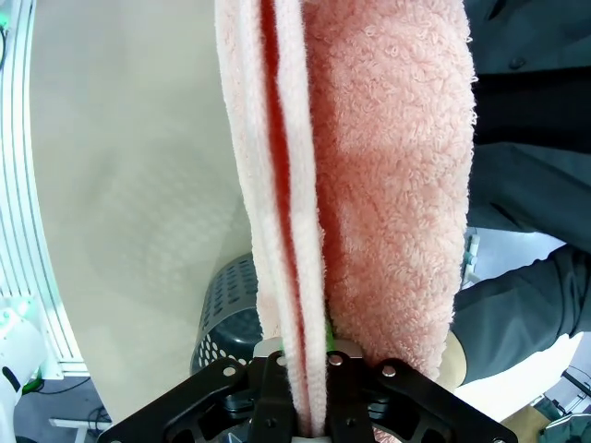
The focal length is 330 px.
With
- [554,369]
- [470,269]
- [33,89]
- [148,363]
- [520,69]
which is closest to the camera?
[520,69]

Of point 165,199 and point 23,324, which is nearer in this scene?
point 165,199

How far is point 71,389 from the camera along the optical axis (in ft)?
4.703

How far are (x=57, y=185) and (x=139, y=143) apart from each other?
0.498ft

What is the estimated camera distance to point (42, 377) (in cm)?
60.6

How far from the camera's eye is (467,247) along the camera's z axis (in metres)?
1.801

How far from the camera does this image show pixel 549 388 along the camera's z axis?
1.170 m

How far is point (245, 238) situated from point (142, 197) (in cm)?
17.4

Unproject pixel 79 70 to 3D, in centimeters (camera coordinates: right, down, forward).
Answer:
(-32.3, -23.3, 38.3)

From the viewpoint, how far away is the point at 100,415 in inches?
62.16

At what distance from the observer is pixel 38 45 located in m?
0.346

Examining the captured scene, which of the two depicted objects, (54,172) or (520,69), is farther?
(54,172)

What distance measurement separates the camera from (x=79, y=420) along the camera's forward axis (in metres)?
1.543

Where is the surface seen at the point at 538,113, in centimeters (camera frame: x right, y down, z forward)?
(26.8, -12.6, 28.6)

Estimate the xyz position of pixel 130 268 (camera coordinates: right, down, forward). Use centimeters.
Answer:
(-26.7, 6.5, 49.0)

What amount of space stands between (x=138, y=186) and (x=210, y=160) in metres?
0.117

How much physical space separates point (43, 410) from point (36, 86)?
84.37 inches

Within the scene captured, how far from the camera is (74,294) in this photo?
47.2 centimetres

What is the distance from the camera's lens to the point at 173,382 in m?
0.570

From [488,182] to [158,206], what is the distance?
471mm

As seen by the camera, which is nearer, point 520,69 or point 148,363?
point 520,69

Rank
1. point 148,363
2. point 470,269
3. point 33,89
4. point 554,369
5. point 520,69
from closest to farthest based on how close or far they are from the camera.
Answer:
point 520,69 < point 33,89 < point 148,363 < point 554,369 < point 470,269

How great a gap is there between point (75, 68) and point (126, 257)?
0.310 meters
